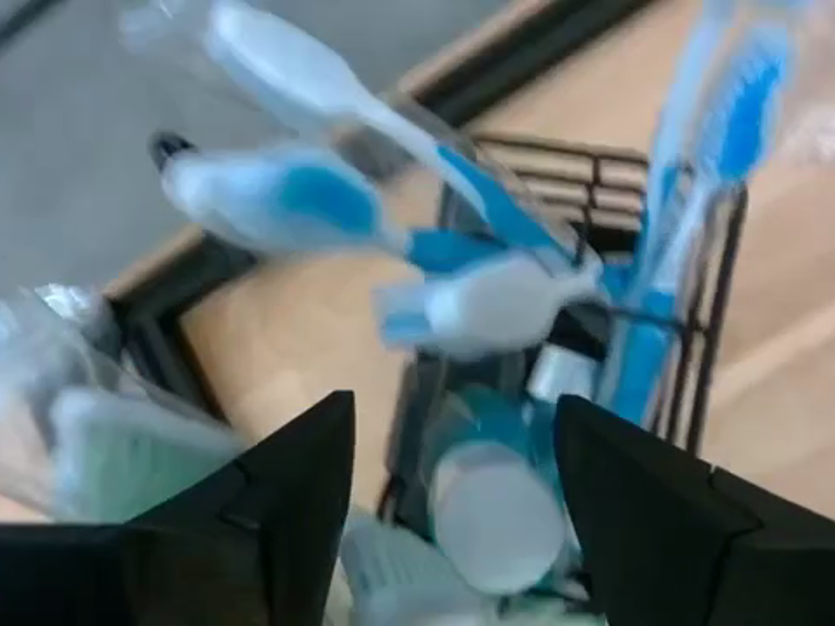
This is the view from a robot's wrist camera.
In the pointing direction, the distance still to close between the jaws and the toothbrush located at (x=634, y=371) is 4 cm.
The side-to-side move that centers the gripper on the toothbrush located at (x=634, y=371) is 5 cm right.
